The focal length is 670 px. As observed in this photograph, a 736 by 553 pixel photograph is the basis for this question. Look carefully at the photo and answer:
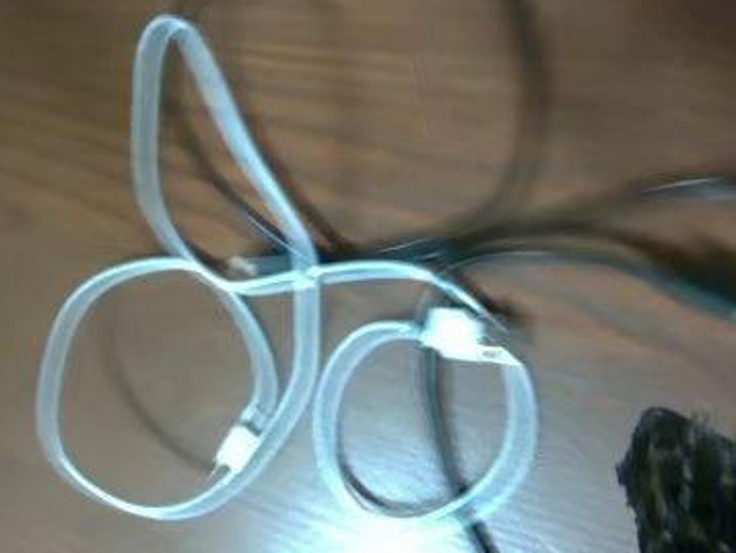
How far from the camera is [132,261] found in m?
0.279

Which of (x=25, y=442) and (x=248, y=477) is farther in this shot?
(x=25, y=442)

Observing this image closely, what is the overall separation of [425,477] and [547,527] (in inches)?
1.60

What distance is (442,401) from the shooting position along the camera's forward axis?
0.238 metres

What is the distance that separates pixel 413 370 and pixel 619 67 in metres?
0.119

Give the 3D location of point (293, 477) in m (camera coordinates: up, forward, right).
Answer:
(-0.076, 0.256, -0.029)

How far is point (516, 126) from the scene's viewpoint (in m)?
0.228

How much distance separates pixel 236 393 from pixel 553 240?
132mm

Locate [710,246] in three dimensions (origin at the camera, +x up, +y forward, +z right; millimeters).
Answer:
(9, 212, 99)

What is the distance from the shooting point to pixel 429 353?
0.781 feet

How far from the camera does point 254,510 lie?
26.2 centimetres

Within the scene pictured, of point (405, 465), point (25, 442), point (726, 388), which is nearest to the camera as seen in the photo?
point (726, 388)

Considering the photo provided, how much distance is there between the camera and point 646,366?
0.218 m

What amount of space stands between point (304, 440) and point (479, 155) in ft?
0.400

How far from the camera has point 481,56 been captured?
0.231 m

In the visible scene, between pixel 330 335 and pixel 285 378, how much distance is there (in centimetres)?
2.6

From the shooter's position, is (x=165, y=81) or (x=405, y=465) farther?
(x=165, y=81)

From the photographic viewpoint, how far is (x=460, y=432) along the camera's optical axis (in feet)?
0.776

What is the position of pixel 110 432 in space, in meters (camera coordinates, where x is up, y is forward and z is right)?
(-0.069, 0.284, -0.113)

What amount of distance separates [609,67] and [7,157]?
0.263 metres

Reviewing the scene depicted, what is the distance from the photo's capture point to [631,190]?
0.218 metres

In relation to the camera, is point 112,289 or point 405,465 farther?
point 112,289

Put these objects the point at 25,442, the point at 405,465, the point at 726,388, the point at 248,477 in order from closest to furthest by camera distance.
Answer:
the point at 726,388 < the point at 405,465 < the point at 248,477 < the point at 25,442
